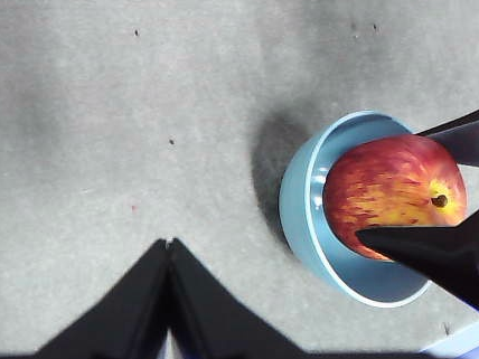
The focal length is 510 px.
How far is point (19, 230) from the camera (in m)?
0.275
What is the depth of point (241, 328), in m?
0.085
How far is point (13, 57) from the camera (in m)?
0.289
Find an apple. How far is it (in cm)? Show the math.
Location: (396, 179)
Edges: (329, 225), (453, 160)
Size in the image = sqrt((453 - 329)^2 + (225 - 160)^2) = 140 px
Actual size ≈ 7.9 cm
Depth = focal length * actual size / size in the image = 510 * 7.9 / 140 = 28.8 cm
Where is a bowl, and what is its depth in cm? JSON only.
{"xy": [378, 283], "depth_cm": 33.0}
